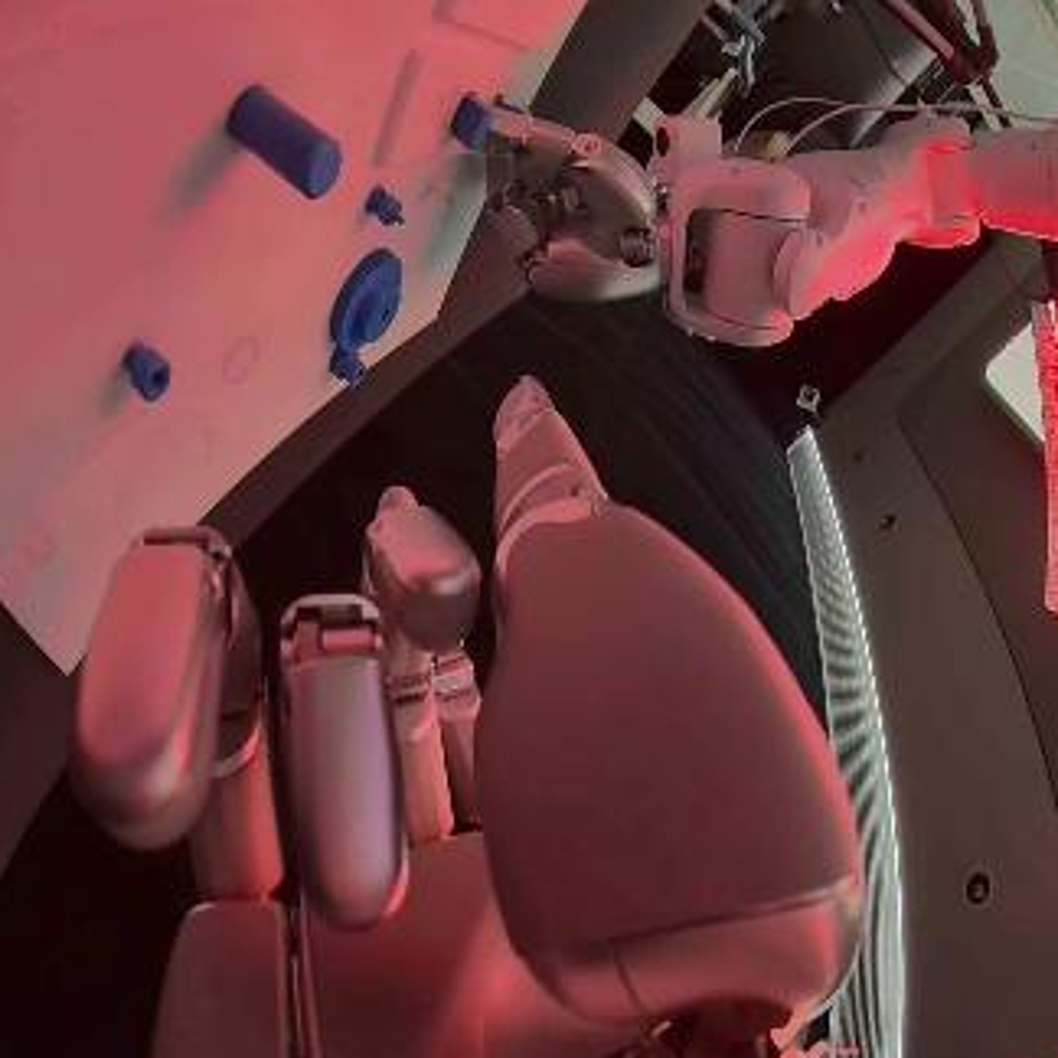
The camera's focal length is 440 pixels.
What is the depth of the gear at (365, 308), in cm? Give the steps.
Actual size ≈ 5.8 cm
Edges: (343, 353), (391, 257)
Size in the image = √((391 - 343)² + (353 - 257)²) = 107 px
Depth = focal length · actual size / size in the image = 440 · 5.8 / 107 = 23.9 cm
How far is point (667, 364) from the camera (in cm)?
201.0
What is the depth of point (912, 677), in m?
1.22
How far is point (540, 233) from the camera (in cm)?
27.3
